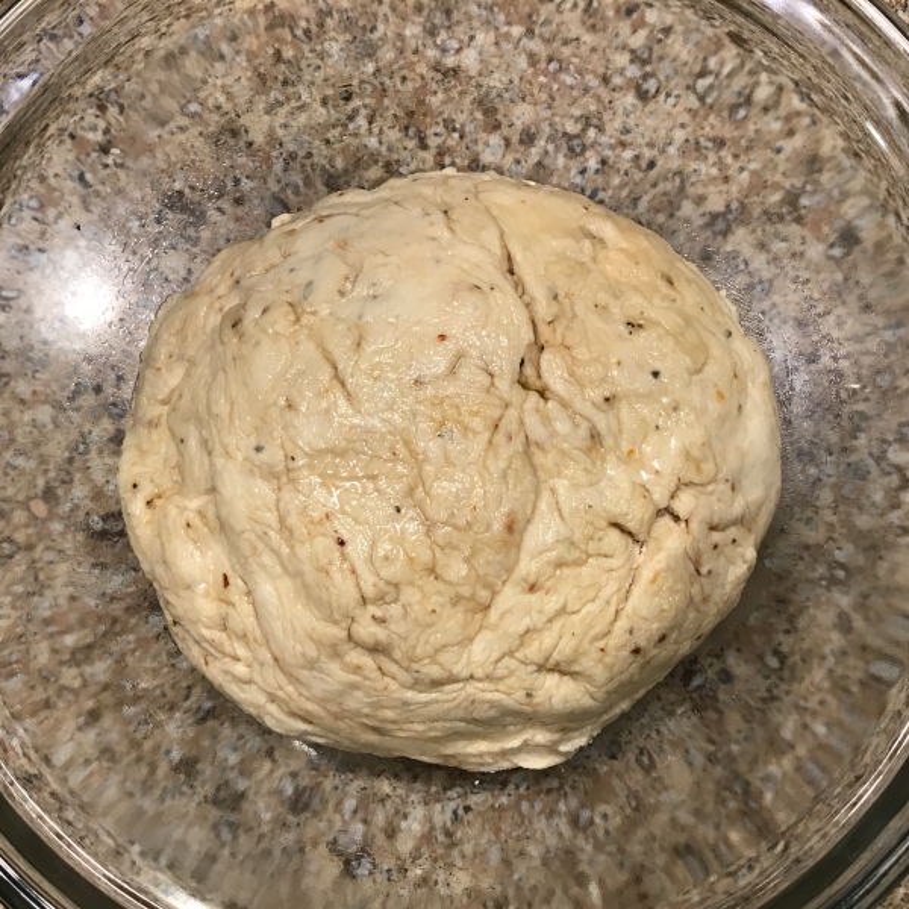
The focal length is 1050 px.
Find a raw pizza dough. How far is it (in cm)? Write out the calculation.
Position in the image: (447, 467)
Endpoints: (124, 503), (779, 435)
Apparent size = sqrt((779 - 124)**2 + (503 - 435)**2) = 659 px
Physical size ~ 16.5 cm
Distance = focal length * physical size / apparent size = 1050 * 16.5 / 659 = 26.3 cm
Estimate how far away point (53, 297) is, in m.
0.31
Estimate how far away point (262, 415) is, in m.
0.26
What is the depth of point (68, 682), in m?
0.29
